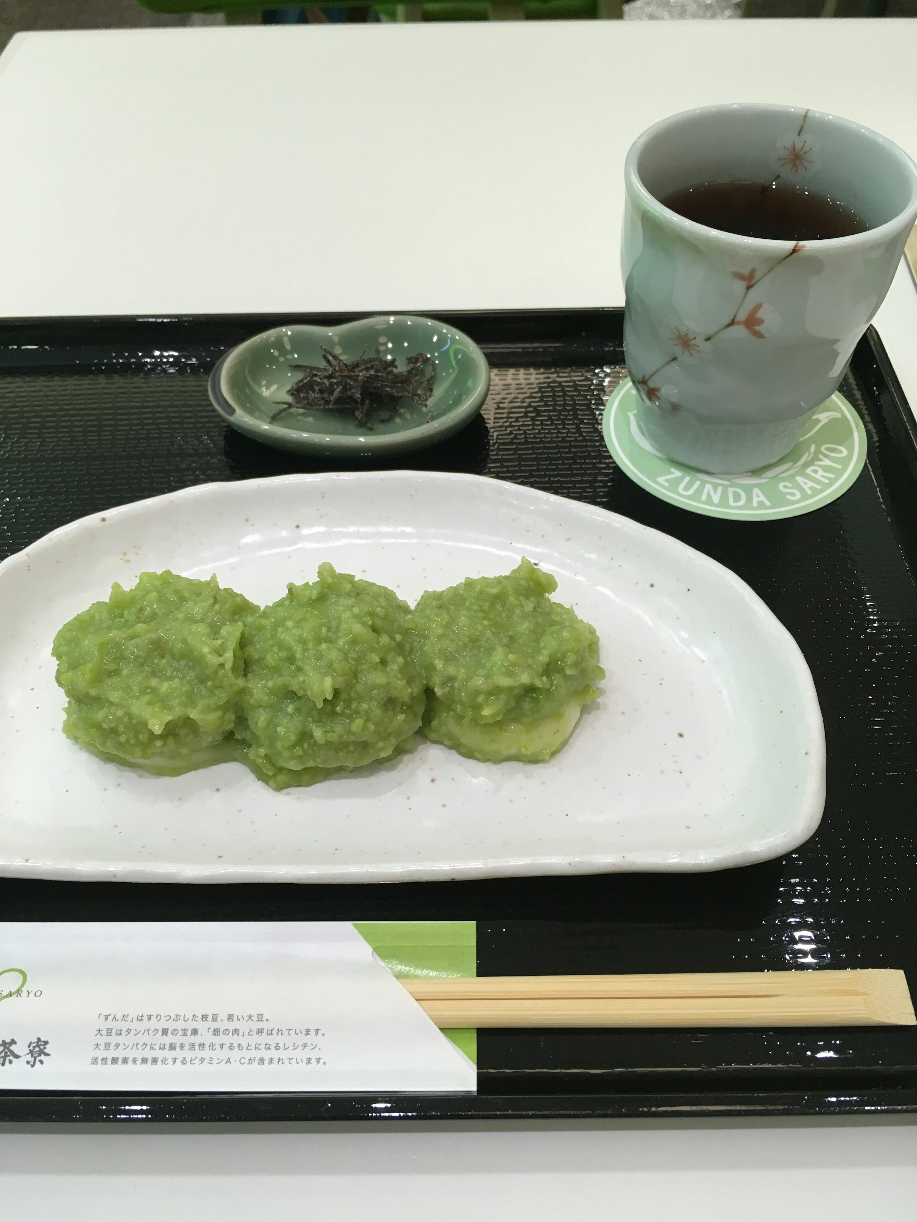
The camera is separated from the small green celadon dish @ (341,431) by 38.0 cm.
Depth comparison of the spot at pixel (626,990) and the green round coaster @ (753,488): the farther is the green round coaster @ (753,488).
